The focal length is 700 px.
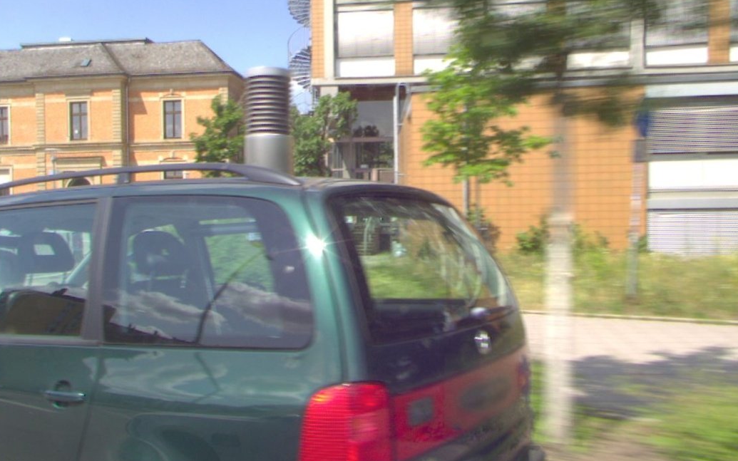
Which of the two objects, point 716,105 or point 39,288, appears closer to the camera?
point 39,288

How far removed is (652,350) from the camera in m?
7.81

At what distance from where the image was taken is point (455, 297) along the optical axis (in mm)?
1949

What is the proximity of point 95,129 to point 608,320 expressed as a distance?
4238cm

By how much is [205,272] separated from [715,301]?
9.51 m

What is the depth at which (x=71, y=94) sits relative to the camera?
150ft

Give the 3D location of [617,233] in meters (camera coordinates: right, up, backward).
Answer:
(6.72, -0.08, -19.08)

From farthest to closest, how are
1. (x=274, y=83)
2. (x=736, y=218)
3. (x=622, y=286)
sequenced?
(x=736, y=218)
(x=274, y=83)
(x=622, y=286)

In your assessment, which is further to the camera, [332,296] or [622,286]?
[622,286]

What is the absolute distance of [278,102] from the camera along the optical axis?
13.5 meters

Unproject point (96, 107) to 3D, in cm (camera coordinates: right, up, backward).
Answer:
(-1788, 771, -4551)

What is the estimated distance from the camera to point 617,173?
1910cm

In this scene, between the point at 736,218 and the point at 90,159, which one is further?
the point at 90,159

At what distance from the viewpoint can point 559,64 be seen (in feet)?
15.0

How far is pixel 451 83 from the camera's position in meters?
14.8

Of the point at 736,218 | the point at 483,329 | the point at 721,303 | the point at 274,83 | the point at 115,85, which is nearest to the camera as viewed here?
the point at 483,329

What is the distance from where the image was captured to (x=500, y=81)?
488 centimetres

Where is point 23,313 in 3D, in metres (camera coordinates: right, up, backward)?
(-1.47, -0.34, -2.95)

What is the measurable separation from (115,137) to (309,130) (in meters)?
23.1

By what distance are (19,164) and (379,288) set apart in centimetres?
5108

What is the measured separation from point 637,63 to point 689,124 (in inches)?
641

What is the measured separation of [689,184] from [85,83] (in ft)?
127

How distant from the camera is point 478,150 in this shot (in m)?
14.8
